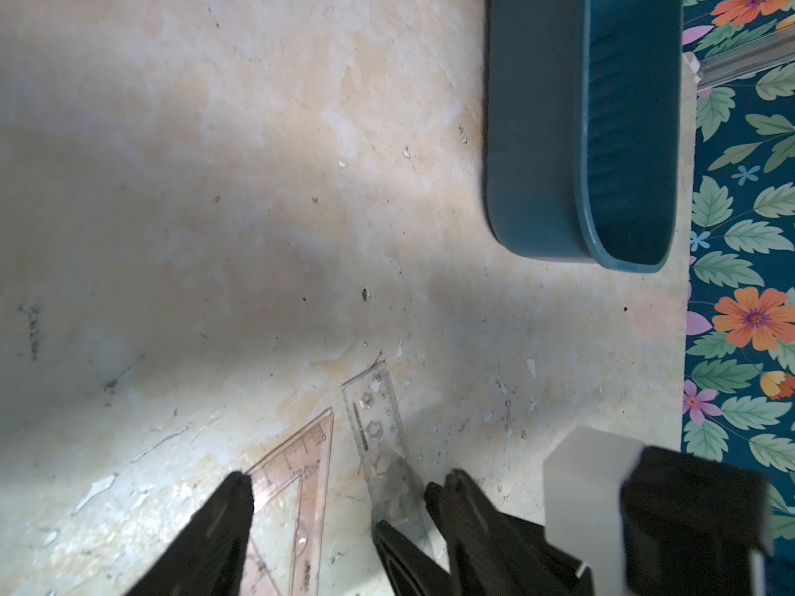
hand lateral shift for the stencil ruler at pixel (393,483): Right 0.023 m
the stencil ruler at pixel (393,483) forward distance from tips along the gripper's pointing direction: 0.065 m
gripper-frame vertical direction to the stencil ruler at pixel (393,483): Down
